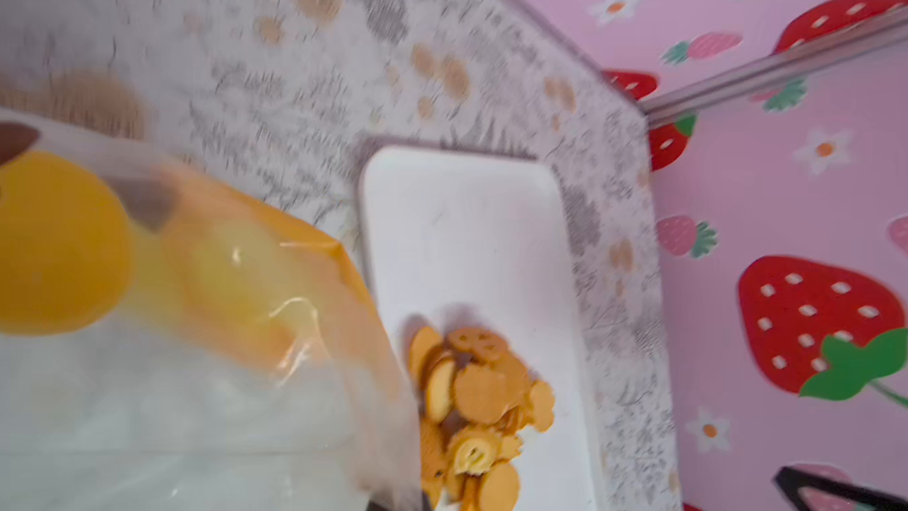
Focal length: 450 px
* **sideways alignment to the white tray @ (462, 219):** Right 5 centimetres
* **axial distance tip to the white tray @ (462, 219):** 30 centimetres
